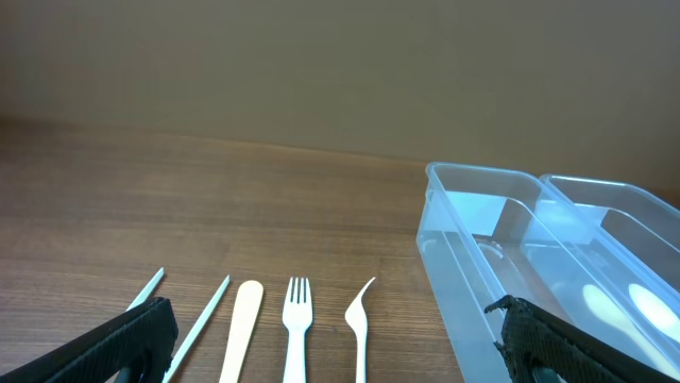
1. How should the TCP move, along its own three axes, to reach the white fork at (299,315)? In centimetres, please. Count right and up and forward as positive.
(-3.6, -15.6, 15.2)
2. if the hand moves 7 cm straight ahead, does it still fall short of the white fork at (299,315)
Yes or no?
Yes.
